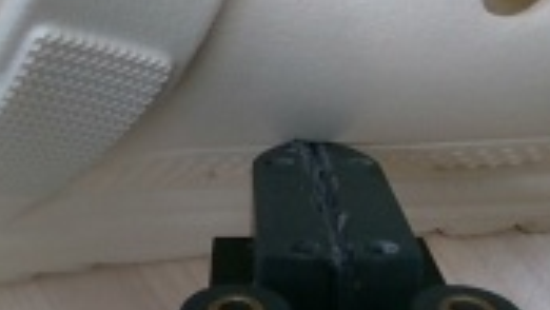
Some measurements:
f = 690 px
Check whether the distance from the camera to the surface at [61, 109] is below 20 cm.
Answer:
Yes.
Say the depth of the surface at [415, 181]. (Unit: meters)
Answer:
~0.112 m.
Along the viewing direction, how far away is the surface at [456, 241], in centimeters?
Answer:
~13.3 cm.
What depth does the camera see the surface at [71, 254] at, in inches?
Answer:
~5.9 in.
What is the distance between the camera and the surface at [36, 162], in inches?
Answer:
~3.7 in.
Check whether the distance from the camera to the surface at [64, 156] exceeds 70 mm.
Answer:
Yes.
